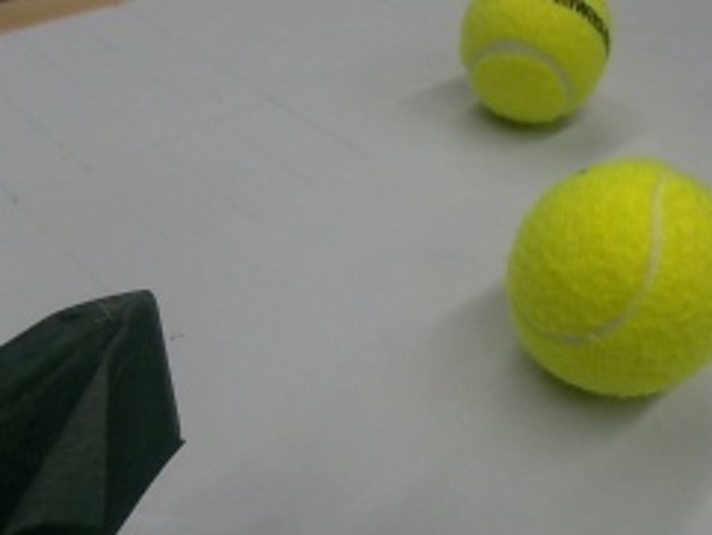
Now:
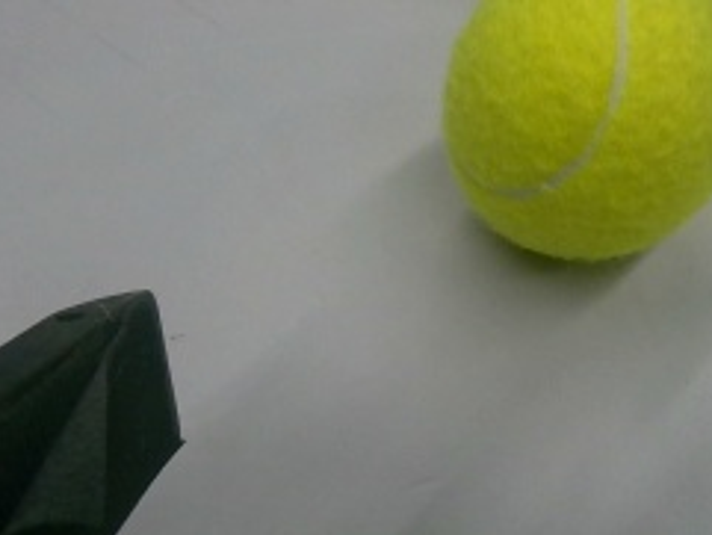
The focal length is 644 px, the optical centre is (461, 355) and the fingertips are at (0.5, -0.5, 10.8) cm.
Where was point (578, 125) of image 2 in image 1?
[622, 293]
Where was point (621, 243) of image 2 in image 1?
[648, 384]
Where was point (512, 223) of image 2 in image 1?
[562, 362]
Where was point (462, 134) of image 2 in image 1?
[526, 291]
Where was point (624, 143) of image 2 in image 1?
[657, 309]
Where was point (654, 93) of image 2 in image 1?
[679, 274]
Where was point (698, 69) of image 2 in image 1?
out of view
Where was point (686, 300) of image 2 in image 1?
[699, 433]
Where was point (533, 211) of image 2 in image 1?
[580, 355]
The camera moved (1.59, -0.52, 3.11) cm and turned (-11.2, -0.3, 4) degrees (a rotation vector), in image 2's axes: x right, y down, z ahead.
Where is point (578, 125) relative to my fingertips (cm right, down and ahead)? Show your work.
Match in image 1: (622, 293)
Lens distortion: small
Corrected for the turn = (622, 293) rotated by (11.2, 0.3, -4) degrees = (623, 150)
Disparity in x = 623 - 578 = 45 px
Pixels from centre = 623 - 461 = 162 px
Depth = (focal length * move right - pixels from centre * move ahead) / disparity = (644 * 1.59 - 162 * 3.11) / 45 = (1023.96 - 503.82) / 45 = 520.14 / 45 = 11.6 cm
Right of the camera = (x - centre x) * depth / focal length = (578 - 461) * 11.6 / 644 = 2.1 cm
Down from the camera = (y - centre y) * depth / focal length = (125 - 355) * 11.6 / 644 = -4.1 cm
From the fingertips = (right, down, depth) - fingertips = (2.1, -4.1, 11.6) - (0.5, -0.5, 10.8) = (1.6, -3.6, 0.8) cm
Between the fingers? no
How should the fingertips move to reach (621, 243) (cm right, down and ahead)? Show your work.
Match in image 1: (648, 384)
Lens distortion: small
Corrected for the turn = (648, 384) rotated by (11.2, 0.3, -4) degrees = (651, 244)
Disparity in x = 651 - 621 = 30 px
Pixels from centre = 651 - 461 = 190 px
Depth = (focal length * move right - pixels from centre * move ahead) / disparity = (644 * 1.59 - 190 * 3.11) / 30 = (1023.96 - 590.9) / 30 = 433.06 / 30 = 14.4 cm
Right of the camera = (x - centre x) * depth / focal length = (621 - 461) * 14.4 / 644 = 3.6 cm
Down from the camera = (y - centre y) * depth / focal length = (243 - 355) * 14.4 / 644 = -2.5 cm
From the fingertips = (right, down, depth) - fingertips = (3.6, -2.5, 14.4) - (0.5, -0.5, 10.8) = (3.1, -2.0, 3.6) cm
Between the fingers? no
